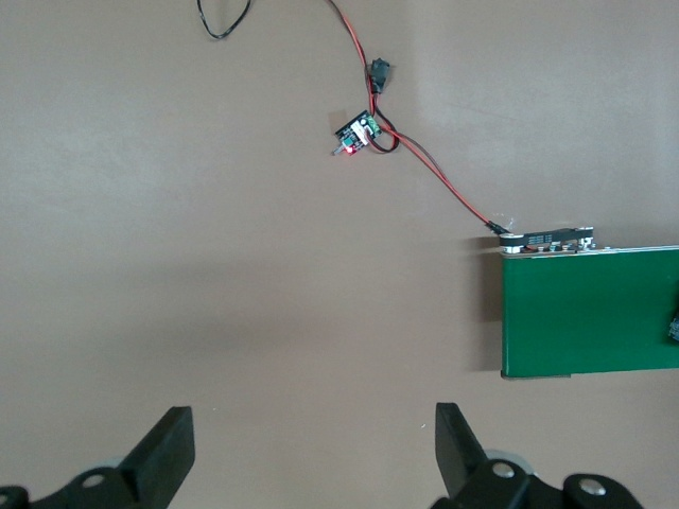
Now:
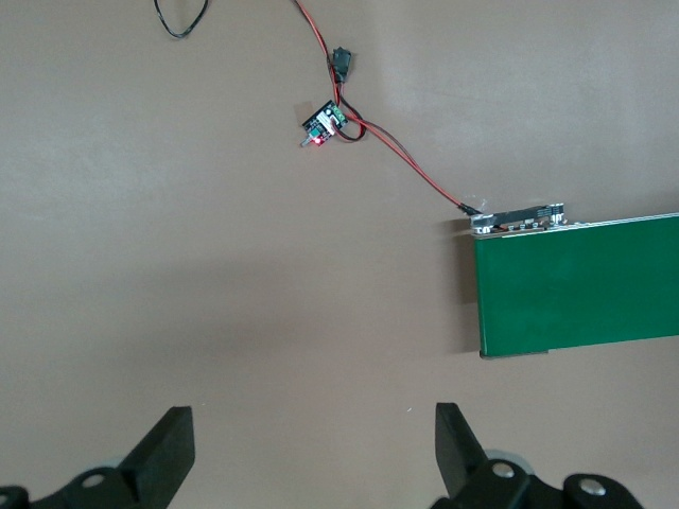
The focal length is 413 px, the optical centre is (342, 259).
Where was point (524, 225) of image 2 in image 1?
[554, 247]
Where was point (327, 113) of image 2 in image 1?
[361, 123]
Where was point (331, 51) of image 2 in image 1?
[370, 61]
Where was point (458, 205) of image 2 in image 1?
[486, 222]
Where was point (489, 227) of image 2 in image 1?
[519, 247]
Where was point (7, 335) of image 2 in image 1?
[20, 327]
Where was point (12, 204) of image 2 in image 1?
[35, 194]
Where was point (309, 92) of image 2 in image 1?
[344, 101]
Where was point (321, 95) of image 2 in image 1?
[357, 105]
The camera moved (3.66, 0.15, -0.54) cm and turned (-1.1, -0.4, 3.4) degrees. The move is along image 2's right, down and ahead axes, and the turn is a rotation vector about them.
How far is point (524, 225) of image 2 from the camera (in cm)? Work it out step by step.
In image 1: (554, 247)
Lens distortion: small
With the camera's turn undone = (554, 247) rotated by (1.1, 0.4, -3.4) degrees = (557, 226)
Parallax in x = 557 − 524 = 33 px
Pixels from centre = 557 − 342 = 215 px
Depth = (focal length × move right − pixels from centre × move ahead) ÷ parallax = (413 × 3.66 − 215 × (-0.54)) ÷ 33 = (1511.58 − (-116.1)) ÷ 33 = 1627.68 ÷ 33 = 49.3 cm
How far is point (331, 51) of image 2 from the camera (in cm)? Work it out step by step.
In image 1: (370, 61)
Lens distortion: small
With the camera's turn undone = (370, 61) rotated by (1.1, 0.4, -3.4) degrees = (361, 50)
Parallax in x = 361 − 331 = 30 px
Pixels from centre = 361 − 342 = 19 px
Depth = (focal length × move right − pixels from centre × move ahead) ÷ parallax = (413 × 3.66 − 19 × (-0.54)) ÷ 30 = (1511.58 − (-10.26)) ÷ 30 = 1521.84 ÷ 30 = 50.7 cm
